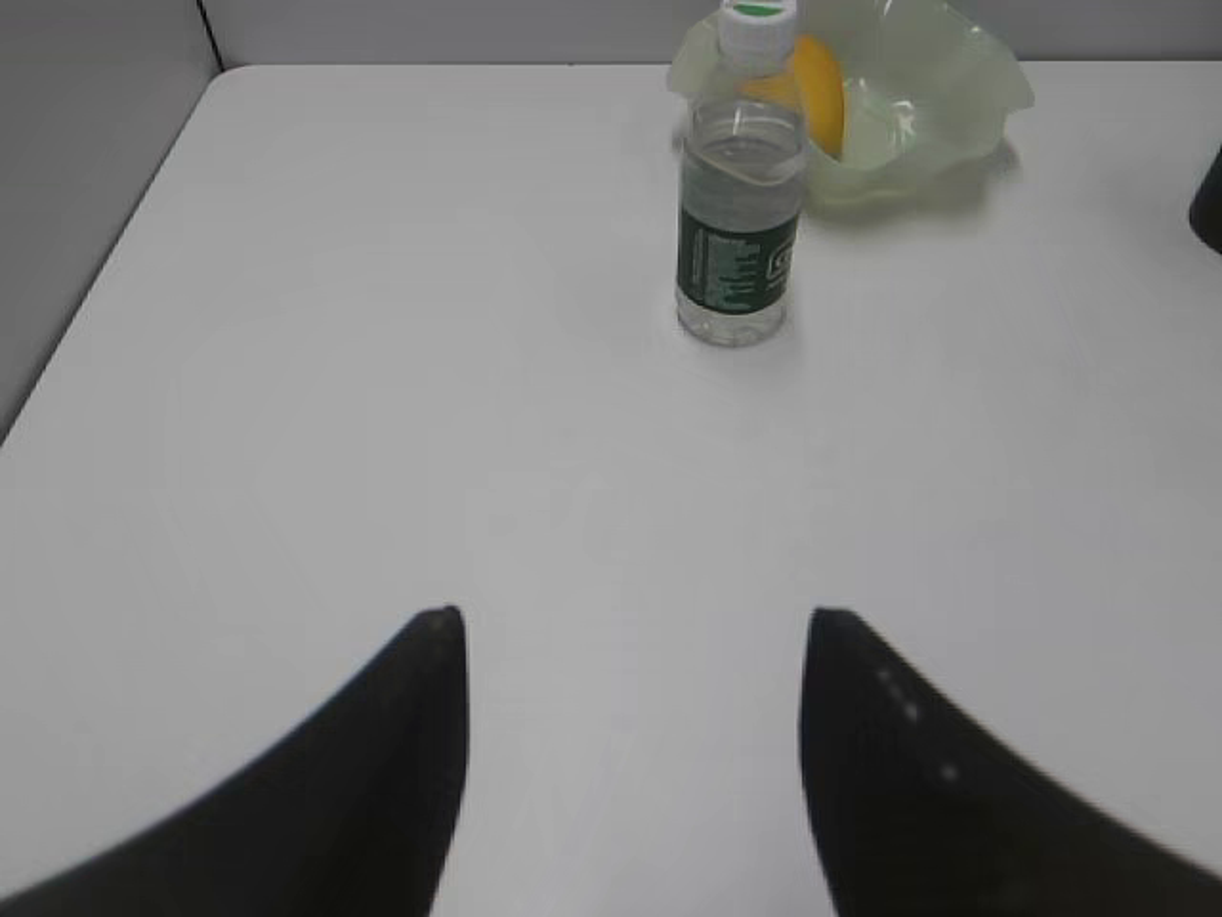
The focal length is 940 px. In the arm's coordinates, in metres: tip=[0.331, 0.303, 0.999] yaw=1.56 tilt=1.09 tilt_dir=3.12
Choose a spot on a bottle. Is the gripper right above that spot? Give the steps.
Bottle: at (745, 138)
Going straight down, the gripper lands: below the picture
Offset right in the picture ≈ 0.057 m
Offset up in the picture ≈ 0.314 m
Picture right, in the arm's axes = (cos(yaw), sin(yaw)) = (cos(1.56), sin(1.56)) = (0.011, 1.000)
Picture up, in the arm's axes = (-sin(yaw), cos(yaw)) = (-1.000, 0.011)
Move = offset right * picture right + offset up * picture up = 0.057 * (0.011, 1.000) + 0.314 * (-1.000, 0.011) = (-0.313, 0.060) m
New position = tip + move = (0.331, 0.303) + (-0.313, 0.060) = (0.018, 0.363) m
Distance to move = sqrt((-0.313)^2 + 0.060^2) = 0.319 m
Lined up (within 0.02 m)? 0.319 >= 0.02, so no
